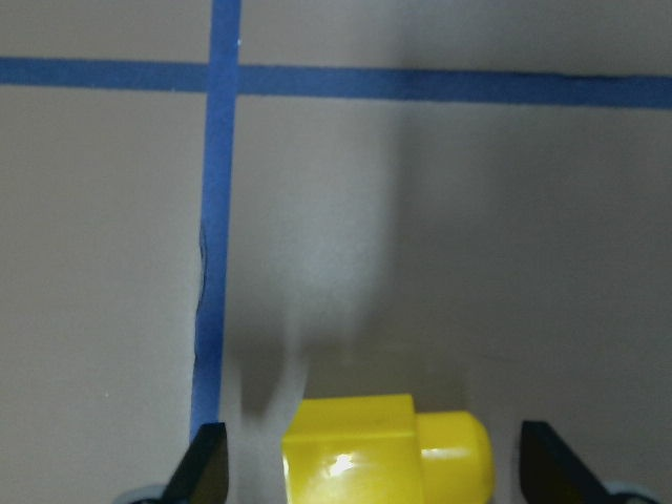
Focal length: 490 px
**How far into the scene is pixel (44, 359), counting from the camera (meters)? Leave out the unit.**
0.178

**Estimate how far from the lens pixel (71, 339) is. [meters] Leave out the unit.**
0.176

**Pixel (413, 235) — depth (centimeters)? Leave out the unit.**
15.8

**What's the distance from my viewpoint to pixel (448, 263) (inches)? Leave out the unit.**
6.2

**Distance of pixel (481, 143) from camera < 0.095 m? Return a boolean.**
false

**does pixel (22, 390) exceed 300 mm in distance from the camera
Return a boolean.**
false

